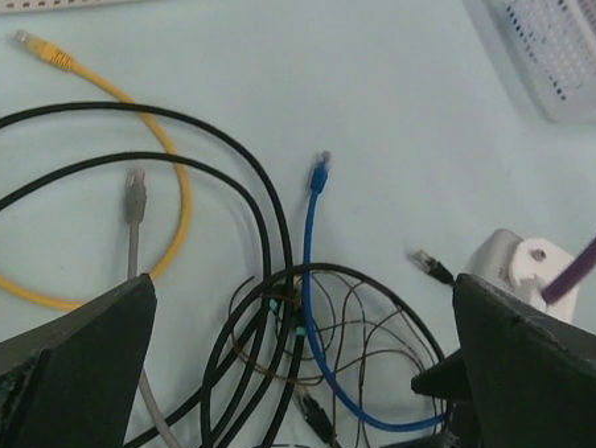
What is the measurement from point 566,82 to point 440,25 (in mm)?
163

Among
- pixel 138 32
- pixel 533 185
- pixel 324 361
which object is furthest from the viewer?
pixel 533 185

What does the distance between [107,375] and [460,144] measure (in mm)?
506

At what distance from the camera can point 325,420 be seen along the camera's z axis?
0.371 m

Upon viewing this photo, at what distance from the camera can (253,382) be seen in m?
0.365

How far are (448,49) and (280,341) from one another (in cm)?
42.3

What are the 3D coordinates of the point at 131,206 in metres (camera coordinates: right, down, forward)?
(-0.120, -0.012, 0.374)

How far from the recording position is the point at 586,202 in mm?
611

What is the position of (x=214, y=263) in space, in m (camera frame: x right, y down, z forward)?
(-0.062, 0.030, 0.390)

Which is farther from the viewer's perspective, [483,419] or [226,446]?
[226,446]

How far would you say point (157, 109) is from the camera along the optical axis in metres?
0.405

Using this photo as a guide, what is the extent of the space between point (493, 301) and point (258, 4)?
46.5cm

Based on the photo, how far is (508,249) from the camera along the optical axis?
0.229m

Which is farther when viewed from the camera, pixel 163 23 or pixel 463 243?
pixel 463 243

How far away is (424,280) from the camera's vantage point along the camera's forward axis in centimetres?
46.6

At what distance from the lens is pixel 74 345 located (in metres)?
0.099

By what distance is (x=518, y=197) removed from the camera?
563 millimetres
